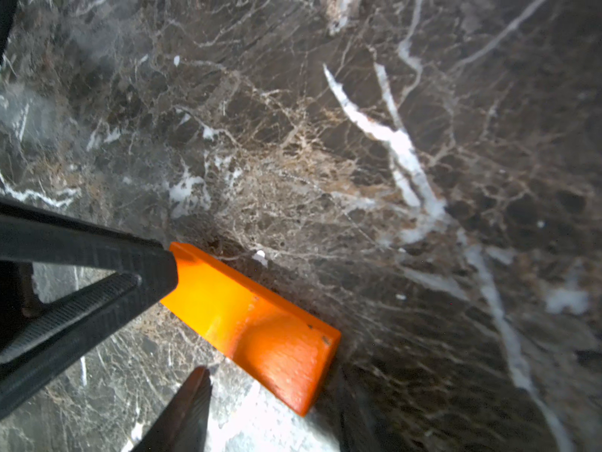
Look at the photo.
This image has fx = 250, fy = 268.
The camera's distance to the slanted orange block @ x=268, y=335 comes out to 0.10 m.
